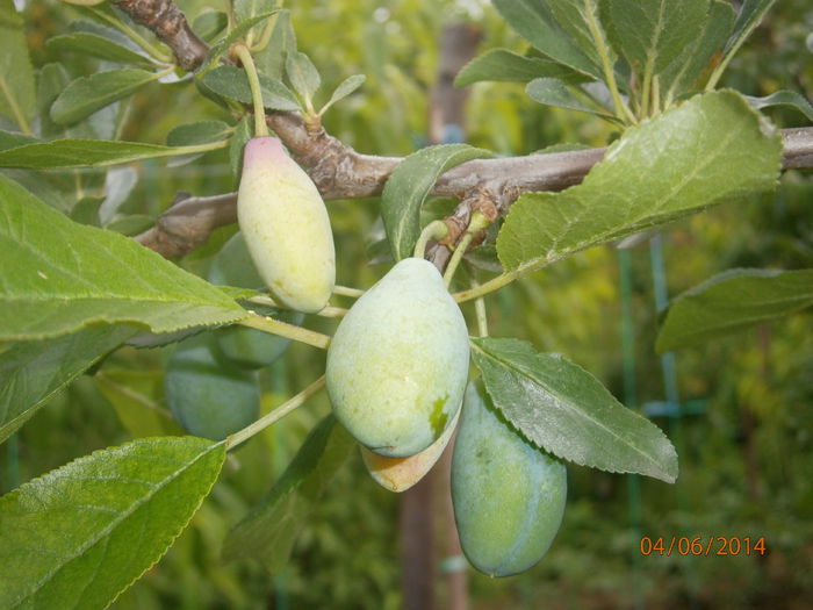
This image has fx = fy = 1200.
<question>What depth would a depth sensor at the camera report for the spot at pixel (811, 295), in centimetres?</question>
<answer>36.1 cm</answer>
<question>What depth would a depth sensor at the camera report for the broad green leaf at (648, 181), in centimetres?</question>
<answer>25.3 cm</answer>
<question>What depth would a depth sensor at the camera report for the green plum fruit at (400, 360), in centimetres?</question>
<answer>24.5 cm</answer>
<question>What depth would a depth sensor at the camera report for the plum with pink tip at (286, 227), in centimetres?</question>
<answer>26.2 cm</answer>
<question>What depth would a depth sensor at the camera report for the spot at pixel (726, 123), in centimetres?</question>
<answer>24.3 cm</answer>
<question>What depth would a depth sensor at the camera report for the spot at pixel (83, 95), in centimetres?</question>
<answer>34.5 cm</answer>
<question>Quick sanity check: the spot at pixel (42, 236) more than 10 cm out from the camera? Answer yes or no.</question>
<answer>Yes</answer>
<question>Estimate the distance that separates the broad green leaf at (648, 181) and the green plum fruit at (400, 360). (in centimetres)</question>
<answer>6.4 cm</answer>
